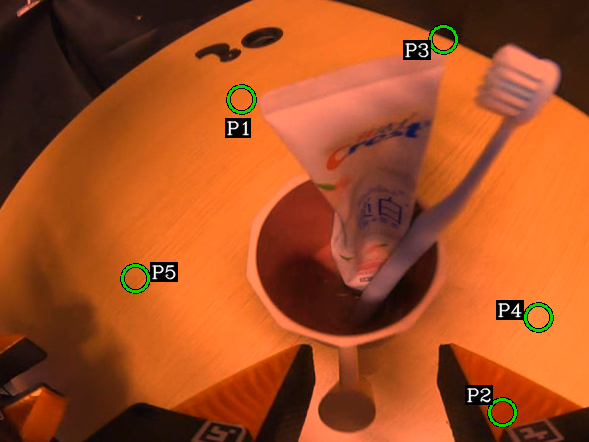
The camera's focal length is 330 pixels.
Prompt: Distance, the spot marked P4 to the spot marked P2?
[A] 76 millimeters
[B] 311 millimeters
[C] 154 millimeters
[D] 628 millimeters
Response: C

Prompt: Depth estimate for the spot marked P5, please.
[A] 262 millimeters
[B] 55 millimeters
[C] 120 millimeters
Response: A

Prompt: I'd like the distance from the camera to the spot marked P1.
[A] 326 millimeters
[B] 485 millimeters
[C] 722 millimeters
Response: A

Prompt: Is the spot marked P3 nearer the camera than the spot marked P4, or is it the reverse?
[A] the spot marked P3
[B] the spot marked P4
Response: B

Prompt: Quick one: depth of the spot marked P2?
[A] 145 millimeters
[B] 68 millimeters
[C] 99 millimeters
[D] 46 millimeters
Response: B

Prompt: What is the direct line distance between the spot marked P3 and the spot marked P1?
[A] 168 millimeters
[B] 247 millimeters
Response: B

